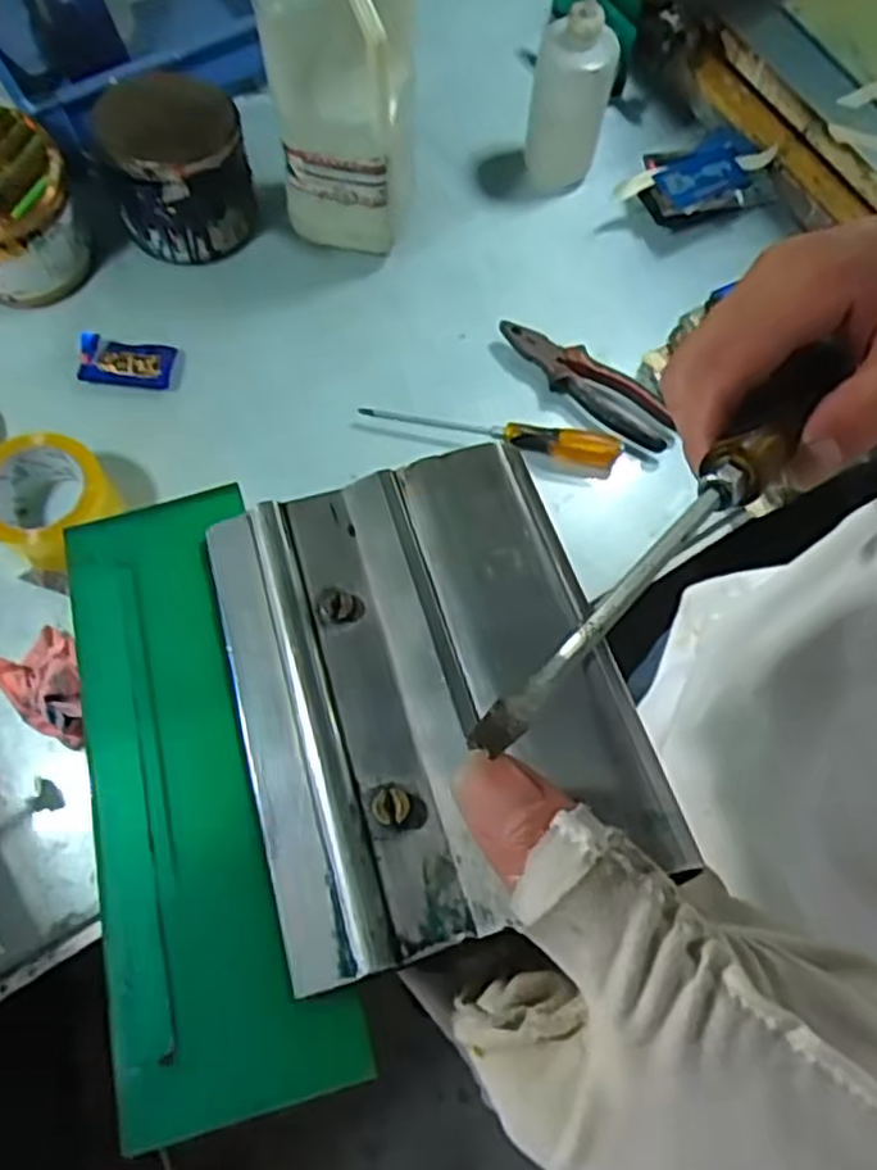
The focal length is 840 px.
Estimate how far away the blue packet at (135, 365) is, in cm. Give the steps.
Edge pixels: (78, 357), (177, 373)
Real span across the view: about 9.6 cm
Span in pixels = sqrt((177 - 78)^2 + (373 - 357)^2) = 100 px
Depth = focal length * real span / span in pixels = 840 * 9.6 / 100 = 80.6 cm
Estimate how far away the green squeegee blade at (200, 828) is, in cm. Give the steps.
Edge pixels: (111, 518), (251, 1117)
Real span across the view: about 14.7 cm
Span in pixels = sqrt((251 - 111)^2 + (1117 - 518)^2) = 615 px
Depth = focal length * real span / span in pixels = 840 * 14.7 / 615 = 20.1 cm
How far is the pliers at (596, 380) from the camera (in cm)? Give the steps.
Edge pixels: (498, 327), (673, 436)
Real span across the view: about 19.6 cm
Span in pixels = sqrt((673 - 498)^2 + (436 - 327)^2) = 206 px
Depth = focal length * real span / span in pixels = 840 * 19.6 / 206 = 79.9 cm
